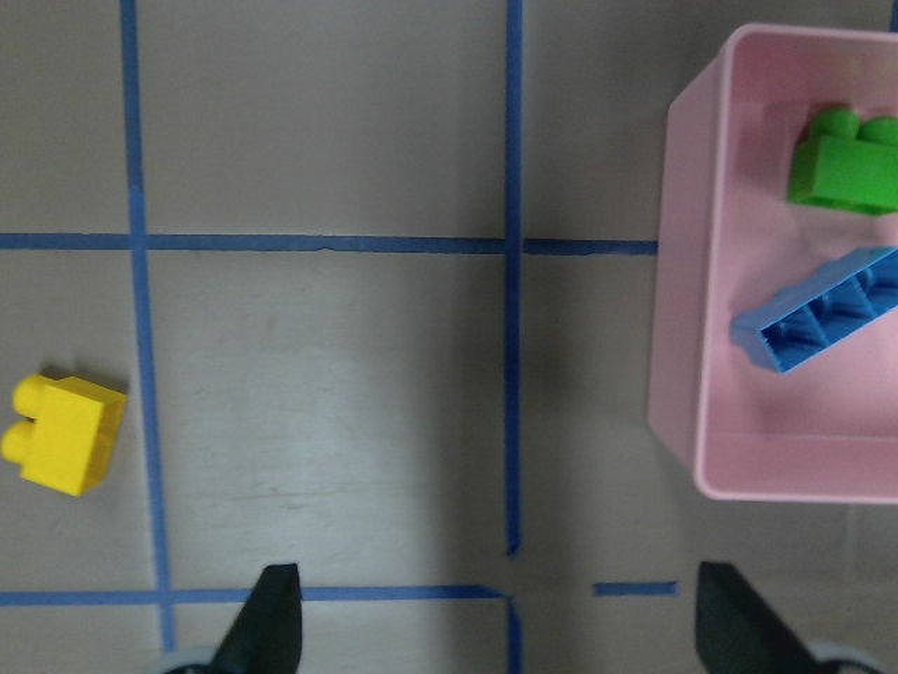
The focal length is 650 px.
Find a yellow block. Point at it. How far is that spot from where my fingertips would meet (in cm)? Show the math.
Where the fingertips would meet: at (503, 573), depth ≈ 16.0 cm
Yellow block: at (63, 448), depth ≈ 39.6 cm
Ahead = object depth - fingertip depth = 39.6 - 16.0 = 23.6 cm
Right of the fingertips ≈ -24.9 cm
Down from the fingertips ≈ 0.9 cm
Straight-line distance = √(ahead² + right² + down²) = √(23.6² + (-24.9)² + 0.9²) = 34.3 cm
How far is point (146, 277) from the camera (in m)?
0.418
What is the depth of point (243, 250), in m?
0.418
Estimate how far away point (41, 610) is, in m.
0.440
